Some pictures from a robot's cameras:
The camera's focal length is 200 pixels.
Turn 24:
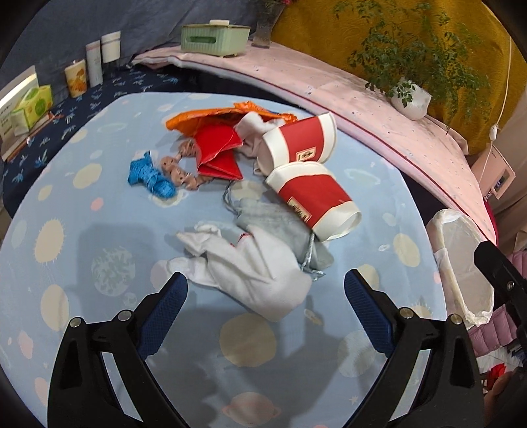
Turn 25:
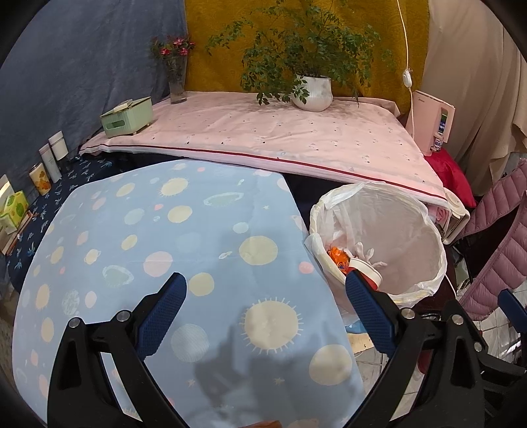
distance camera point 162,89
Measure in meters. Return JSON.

{"value_m": 0.987}

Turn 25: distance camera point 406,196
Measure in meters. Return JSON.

{"value_m": 0.329}

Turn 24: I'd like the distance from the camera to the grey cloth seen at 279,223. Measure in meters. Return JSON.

{"value_m": 0.198}

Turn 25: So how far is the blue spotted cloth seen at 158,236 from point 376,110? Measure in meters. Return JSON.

{"value_m": 0.947}

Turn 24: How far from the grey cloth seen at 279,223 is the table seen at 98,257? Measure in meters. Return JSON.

{"value_m": 0.188}

